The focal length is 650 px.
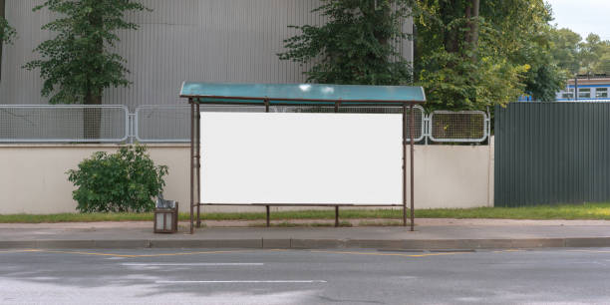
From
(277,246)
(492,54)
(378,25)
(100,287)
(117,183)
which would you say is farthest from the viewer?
(492,54)

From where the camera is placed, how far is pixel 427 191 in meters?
17.7

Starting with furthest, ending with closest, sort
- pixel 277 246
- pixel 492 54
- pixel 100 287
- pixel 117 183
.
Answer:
pixel 492 54 → pixel 117 183 → pixel 277 246 → pixel 100 287

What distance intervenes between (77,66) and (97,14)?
1.72 metres

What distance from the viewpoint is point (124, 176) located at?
1636 cm

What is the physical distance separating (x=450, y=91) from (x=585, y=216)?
4960mm

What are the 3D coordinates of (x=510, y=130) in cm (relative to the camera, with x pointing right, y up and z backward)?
(569, 62, -1786)

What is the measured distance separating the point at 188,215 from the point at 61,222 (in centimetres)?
299

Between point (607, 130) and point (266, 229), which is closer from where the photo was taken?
point (266, 229)

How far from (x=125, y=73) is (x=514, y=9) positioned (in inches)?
558

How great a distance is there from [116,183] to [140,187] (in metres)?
0.62

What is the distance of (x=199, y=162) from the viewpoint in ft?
46.5

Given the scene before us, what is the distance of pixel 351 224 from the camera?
1440cm

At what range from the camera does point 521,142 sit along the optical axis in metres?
17.9

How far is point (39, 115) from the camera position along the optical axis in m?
17.5

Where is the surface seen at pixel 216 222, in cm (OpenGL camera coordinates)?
(-207, -165, -1515)

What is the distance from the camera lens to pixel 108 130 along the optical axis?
17406 millimetres

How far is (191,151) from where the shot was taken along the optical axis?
13.3 m

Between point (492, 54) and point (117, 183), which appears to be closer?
point (117, 183)

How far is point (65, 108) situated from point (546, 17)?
19.6 meters

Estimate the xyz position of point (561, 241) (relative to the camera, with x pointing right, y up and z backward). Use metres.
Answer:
(4.90, -1.70, -12.32)

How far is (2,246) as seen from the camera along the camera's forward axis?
1201 centimetres

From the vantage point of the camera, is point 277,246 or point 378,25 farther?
point 378,25
